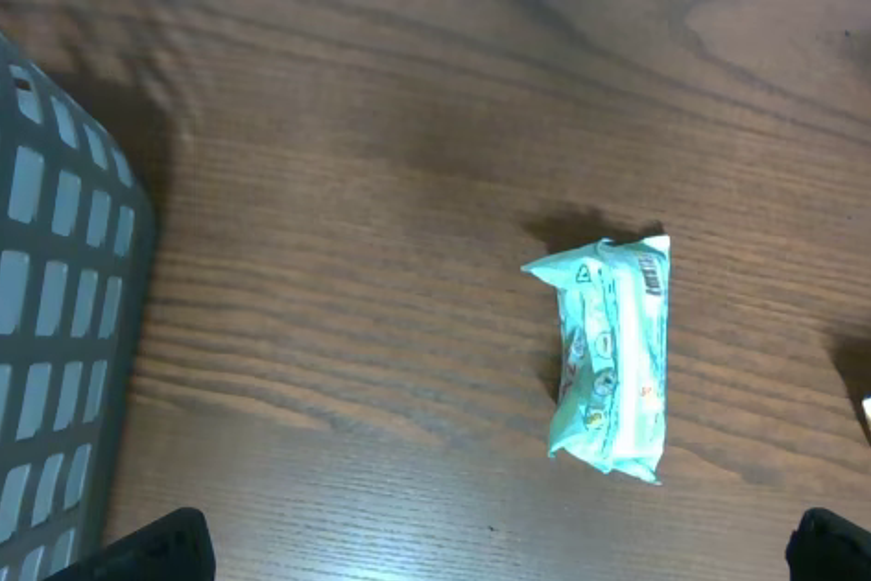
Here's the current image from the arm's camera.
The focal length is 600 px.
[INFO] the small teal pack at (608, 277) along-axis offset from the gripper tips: 193 millimetres.
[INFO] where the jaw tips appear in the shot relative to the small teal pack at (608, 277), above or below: Below.
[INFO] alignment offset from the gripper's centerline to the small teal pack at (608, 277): Right: 53 millimetres and down: 28 millimetres.
